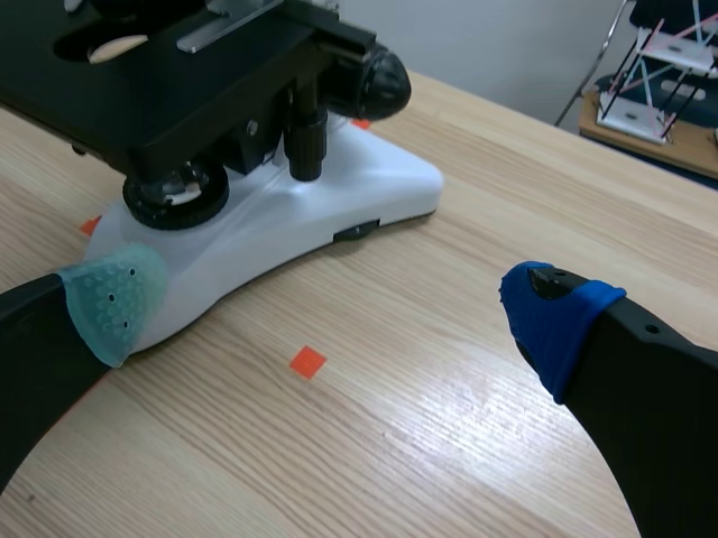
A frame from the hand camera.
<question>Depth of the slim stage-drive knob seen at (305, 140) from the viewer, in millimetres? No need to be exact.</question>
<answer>281 mm.</answer>
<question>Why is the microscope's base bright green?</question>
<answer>The base isn't green; it's white.</answer>
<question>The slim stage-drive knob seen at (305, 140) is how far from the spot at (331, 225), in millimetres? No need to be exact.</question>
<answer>84 mm.</answer>
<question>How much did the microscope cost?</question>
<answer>I can't tell its price from the photo.</answer>
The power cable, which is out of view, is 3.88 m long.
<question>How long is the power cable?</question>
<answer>3.88 m</answer>
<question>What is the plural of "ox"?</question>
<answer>Oxen</answer>
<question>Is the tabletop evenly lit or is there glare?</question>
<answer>There is some glare</answer>
